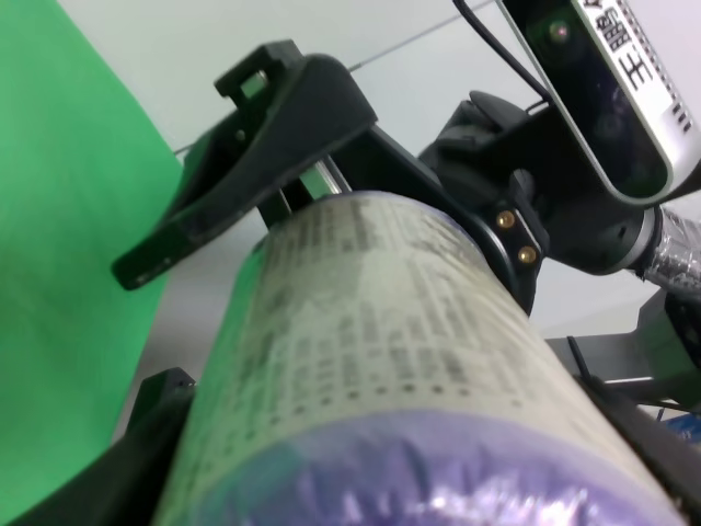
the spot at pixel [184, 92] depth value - 66.4 cm
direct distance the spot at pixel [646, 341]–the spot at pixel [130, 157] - 44.0 cm
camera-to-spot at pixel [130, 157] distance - 58.5 cm
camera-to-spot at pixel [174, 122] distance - 68.0 cm
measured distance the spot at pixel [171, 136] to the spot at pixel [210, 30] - 11.8 cm
